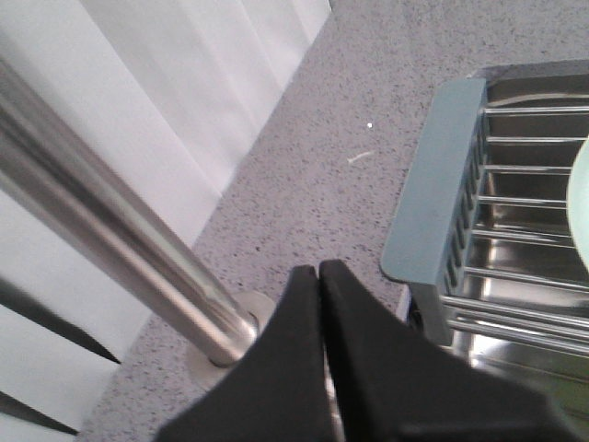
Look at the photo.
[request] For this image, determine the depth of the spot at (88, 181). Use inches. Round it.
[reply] 5 in.
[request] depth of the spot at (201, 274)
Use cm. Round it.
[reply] 18 cm.
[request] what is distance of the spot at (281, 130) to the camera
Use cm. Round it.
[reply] 45 cm.
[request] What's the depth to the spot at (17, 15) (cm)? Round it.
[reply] 23 cm.
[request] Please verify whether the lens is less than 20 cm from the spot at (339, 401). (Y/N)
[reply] Y.
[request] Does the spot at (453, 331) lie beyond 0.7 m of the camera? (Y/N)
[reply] N.
